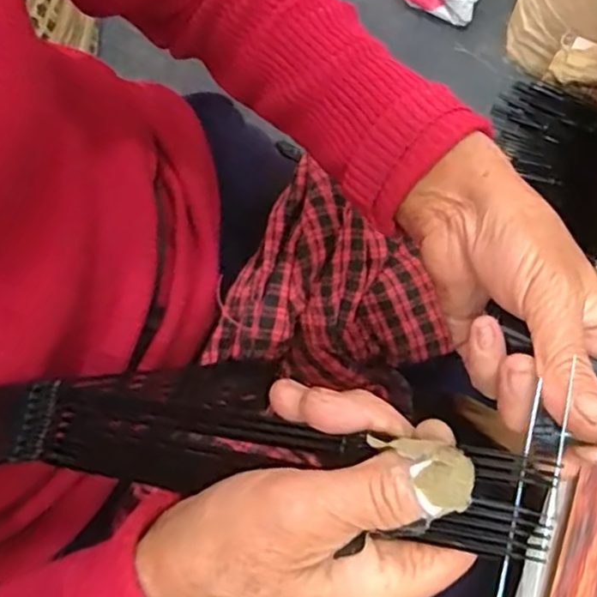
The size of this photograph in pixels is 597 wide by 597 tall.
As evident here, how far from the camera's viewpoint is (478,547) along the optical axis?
0.24 m

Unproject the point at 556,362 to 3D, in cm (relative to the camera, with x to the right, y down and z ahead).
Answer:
(9.9, 2.4, 24.1)

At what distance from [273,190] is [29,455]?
0.25 m

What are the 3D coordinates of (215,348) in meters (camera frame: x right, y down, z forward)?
(-0.050, 0.030, 0.455)

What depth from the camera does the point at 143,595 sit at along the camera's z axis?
0.25m

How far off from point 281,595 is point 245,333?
0.23 meters

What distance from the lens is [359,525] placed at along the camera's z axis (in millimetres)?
239

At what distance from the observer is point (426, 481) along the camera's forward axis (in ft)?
0.77

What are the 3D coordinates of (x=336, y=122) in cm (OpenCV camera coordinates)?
(2.0, -8.9, 31.9)

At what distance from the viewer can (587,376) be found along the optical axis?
0.772ft

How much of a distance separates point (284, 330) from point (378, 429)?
199 millimetres

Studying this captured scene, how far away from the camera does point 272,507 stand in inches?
9.37

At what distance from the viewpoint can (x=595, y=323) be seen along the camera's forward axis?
26.7 centimetres

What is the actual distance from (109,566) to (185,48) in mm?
263

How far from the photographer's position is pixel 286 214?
46.7cm

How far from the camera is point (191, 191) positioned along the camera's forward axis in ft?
1.50
